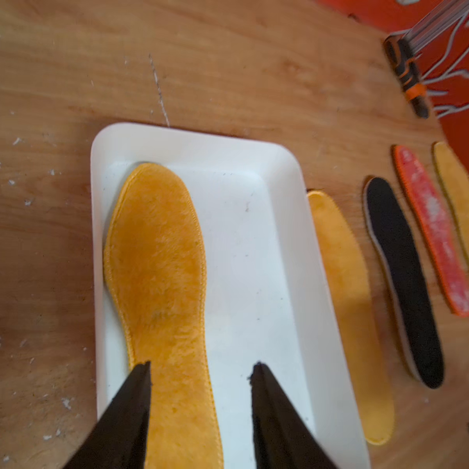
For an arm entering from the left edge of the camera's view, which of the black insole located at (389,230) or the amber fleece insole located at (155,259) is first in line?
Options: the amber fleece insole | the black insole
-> the amber fleece insole
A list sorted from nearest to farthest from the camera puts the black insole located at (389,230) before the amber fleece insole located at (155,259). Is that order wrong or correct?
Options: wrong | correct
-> wrong
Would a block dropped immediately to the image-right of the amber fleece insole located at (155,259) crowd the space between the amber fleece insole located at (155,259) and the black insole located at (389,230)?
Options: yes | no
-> yes
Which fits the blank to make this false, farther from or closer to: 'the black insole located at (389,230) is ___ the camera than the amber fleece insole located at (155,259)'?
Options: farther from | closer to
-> closer to
